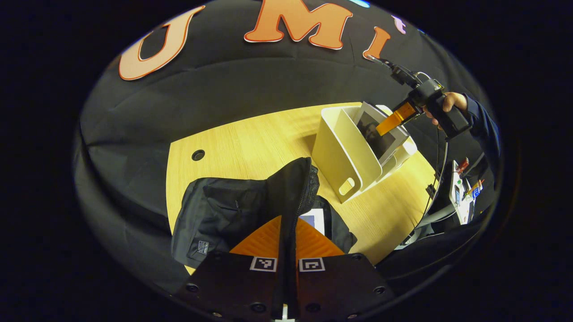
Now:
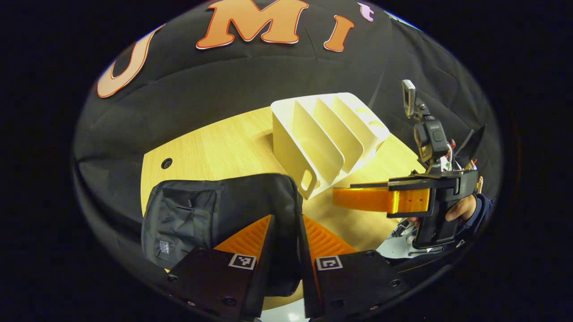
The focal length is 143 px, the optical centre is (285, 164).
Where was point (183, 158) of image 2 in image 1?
[217, 152]
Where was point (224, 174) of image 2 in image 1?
[263, 171]
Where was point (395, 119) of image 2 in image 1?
[418, 131]
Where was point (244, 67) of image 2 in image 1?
[288, 66]
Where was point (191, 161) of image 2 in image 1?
[226, 155]
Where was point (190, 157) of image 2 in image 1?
[224, 151]
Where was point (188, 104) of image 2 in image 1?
[226, 97]
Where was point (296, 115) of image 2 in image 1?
[342, 123]
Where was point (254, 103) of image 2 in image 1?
[290, 103]
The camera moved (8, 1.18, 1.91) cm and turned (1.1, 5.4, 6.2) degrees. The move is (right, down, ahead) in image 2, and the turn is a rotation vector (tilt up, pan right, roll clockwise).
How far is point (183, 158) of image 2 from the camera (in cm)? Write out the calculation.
Same point in image 1: (217, 152)
Lens distortion: too large to triangulate
Depth: about 43.8 cm
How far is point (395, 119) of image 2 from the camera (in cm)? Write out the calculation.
Same point in image 1: (418, 131)
Lens distortion: too large to triangulate
Depth: about 78.6 cm
